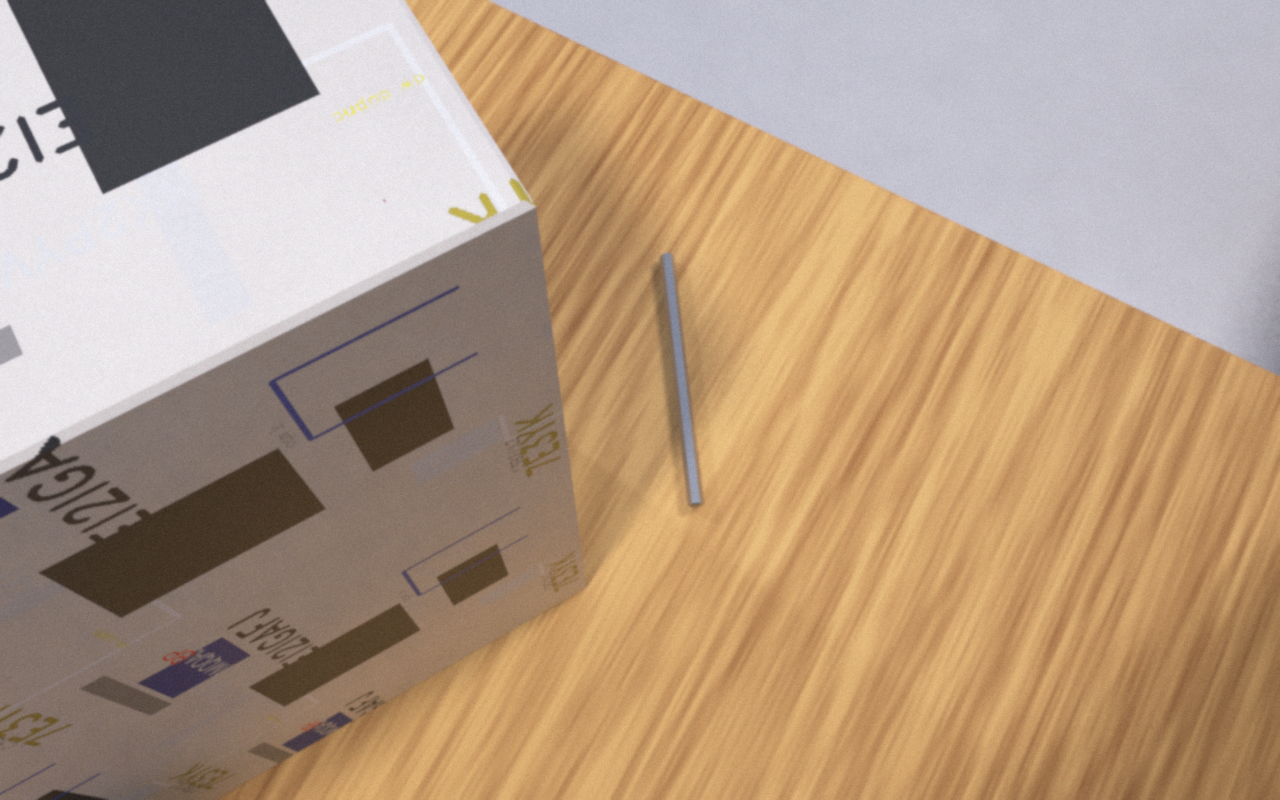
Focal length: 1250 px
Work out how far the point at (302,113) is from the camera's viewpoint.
125 millimetres
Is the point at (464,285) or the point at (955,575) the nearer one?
The point at (464,285)
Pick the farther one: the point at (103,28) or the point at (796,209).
The point at (796,209)
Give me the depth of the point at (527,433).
175 millimetres
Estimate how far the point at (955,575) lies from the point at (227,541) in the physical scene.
176 millimetres
